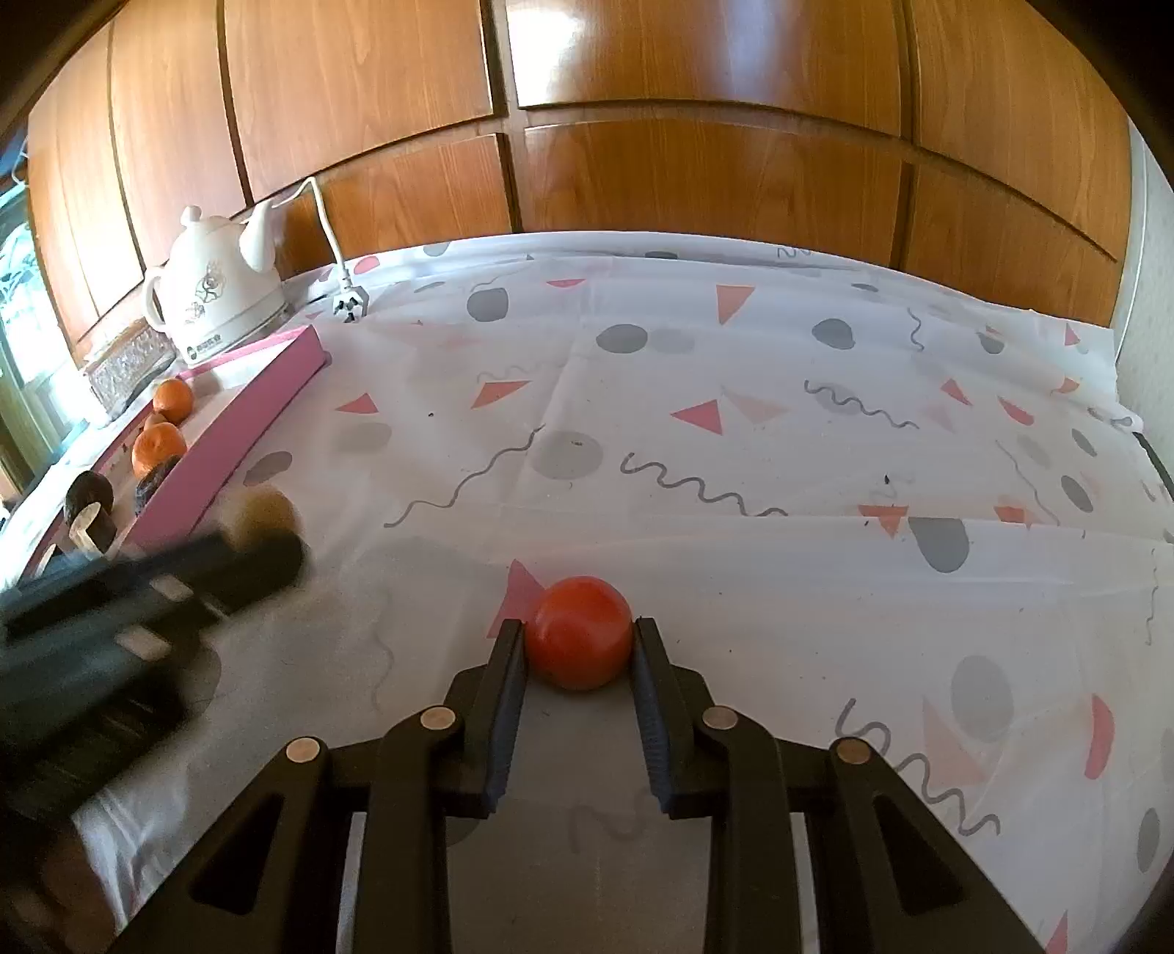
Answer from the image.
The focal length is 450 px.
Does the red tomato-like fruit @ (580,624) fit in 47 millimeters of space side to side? yep
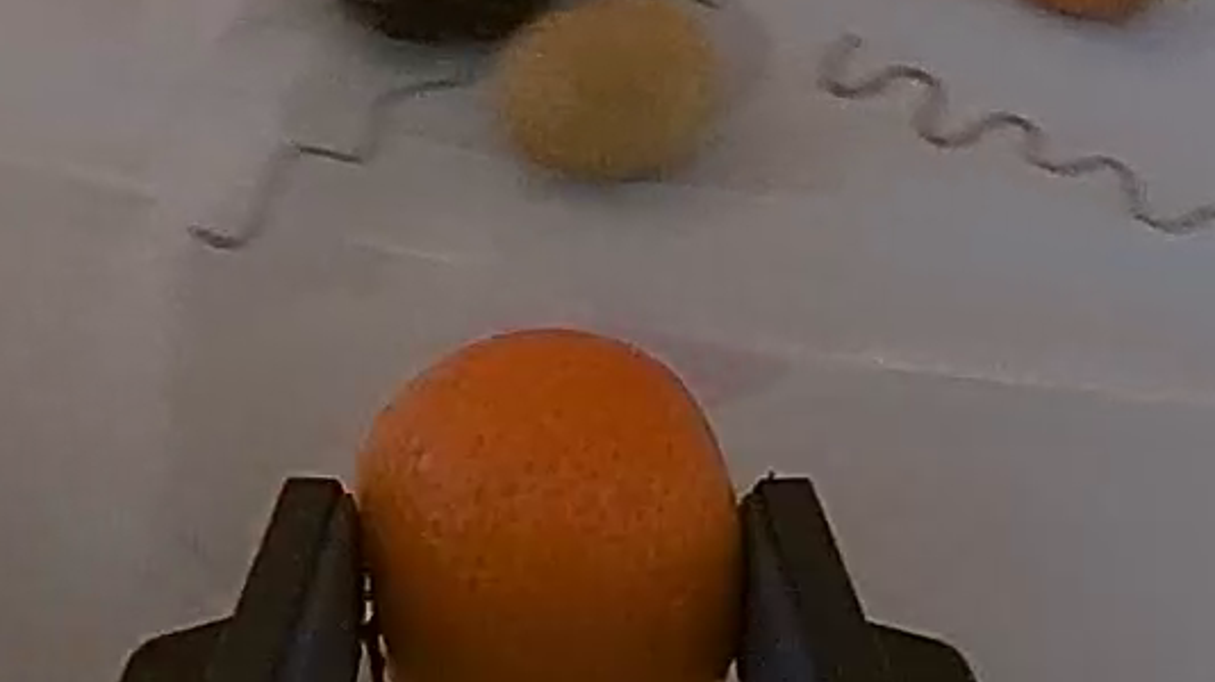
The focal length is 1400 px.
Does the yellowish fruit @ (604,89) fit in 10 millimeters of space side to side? nope
